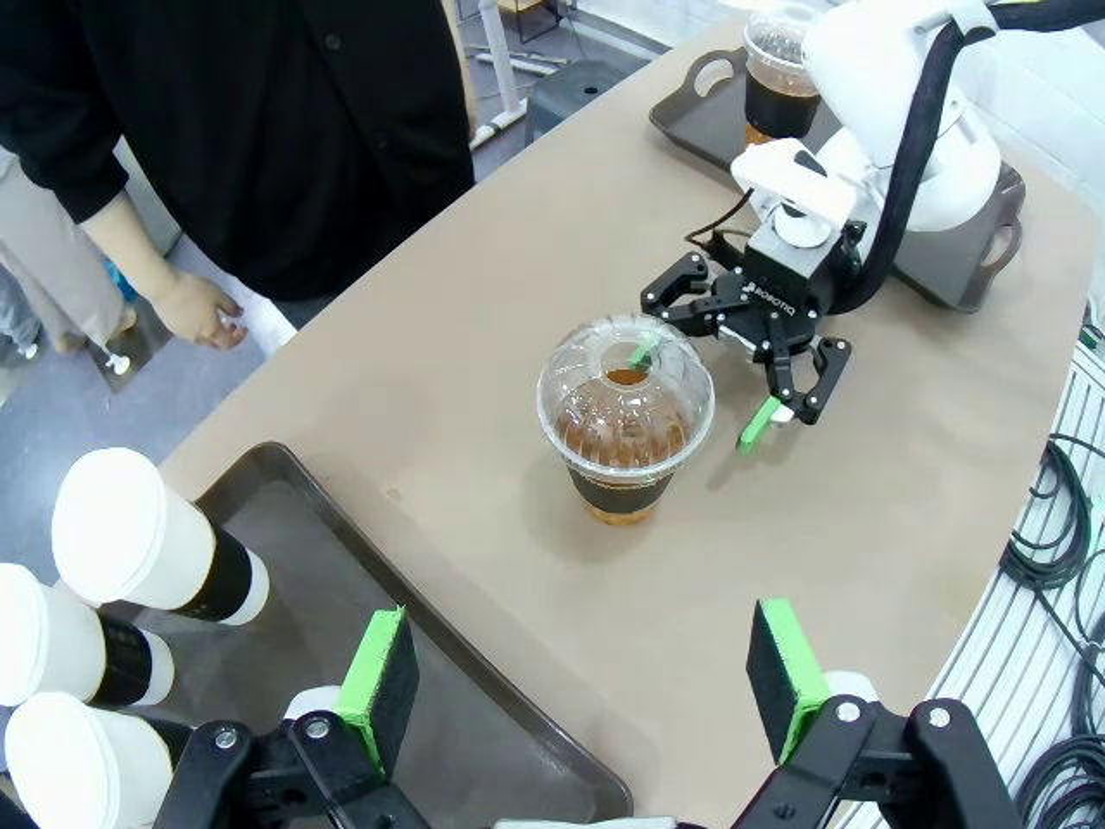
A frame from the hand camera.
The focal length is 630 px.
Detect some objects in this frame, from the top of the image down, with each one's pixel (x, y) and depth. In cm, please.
gray trash bin: [558, 95]; 143.7 cm
clear plastic cup: [782, 101]; 49.1 cm
dark brown tray: [955, 268]; 52.1 cm
clear plastic cup: [627, 399]; 29.8 cm
white paper cup: [119, 532]; 28.2 cm
white paper cup: [49, 641]; 26.7 cm
dark brown tray: [477, 752]; 38.0 cm

